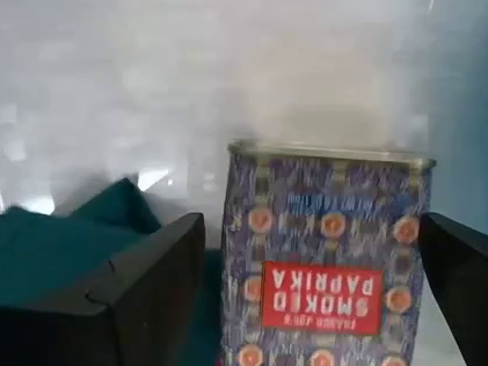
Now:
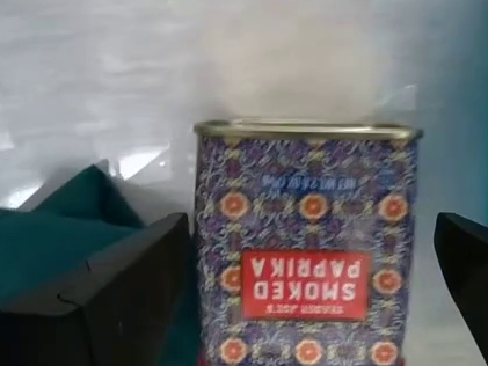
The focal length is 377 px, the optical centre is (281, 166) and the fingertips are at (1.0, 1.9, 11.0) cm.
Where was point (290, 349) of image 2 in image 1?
[304, 360]
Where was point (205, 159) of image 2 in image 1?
[237, 176]
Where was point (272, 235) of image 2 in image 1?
[293, 250]
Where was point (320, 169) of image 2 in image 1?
[341, 191]
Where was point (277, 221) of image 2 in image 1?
[299, 237]
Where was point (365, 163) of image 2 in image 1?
[383, 188]
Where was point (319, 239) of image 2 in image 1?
[337, 255]
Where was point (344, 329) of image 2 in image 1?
[356, 343]
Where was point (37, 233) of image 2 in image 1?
[73, 238]
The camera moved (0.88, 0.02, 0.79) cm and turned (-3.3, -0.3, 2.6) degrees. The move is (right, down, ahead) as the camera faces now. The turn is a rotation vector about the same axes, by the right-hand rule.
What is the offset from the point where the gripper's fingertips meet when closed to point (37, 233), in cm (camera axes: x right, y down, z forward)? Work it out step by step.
Same point in image 1: (73, 238)
Lens distortion: small
With the camera's turn undone = (73, 238) rotated by (3.3, 0.3, -2.6) degrees = (81, 225)
Shift in x = 81 - 37 = 44 px
Pixels from centre = 81 - 281 = -200 px
Depth = (focal length · move right - pixels from centre · move ahead) / shift = (377 · 0.88 - (-200) · 0.79) / 44 = (331.76 - (-158)) / 44 = 489.76 / 44 = 11.1 cm
Right of the camera = (x - centre x) · depth / focal length = (37 - 281) · 11.1 / 377 = -7.2 cm
Down from the camera = (y - centre y) · depth / focal length = (233 - 166) · 11.1 / 377 = 2.0 cm
From the fingertips = (right, down, depth) - fingertips = (-7.2, 2.0, 11.1) - (1.0, 1.9, 11.0) = (-8.2, 0.1, 0.1) cm
Between the fingers? no
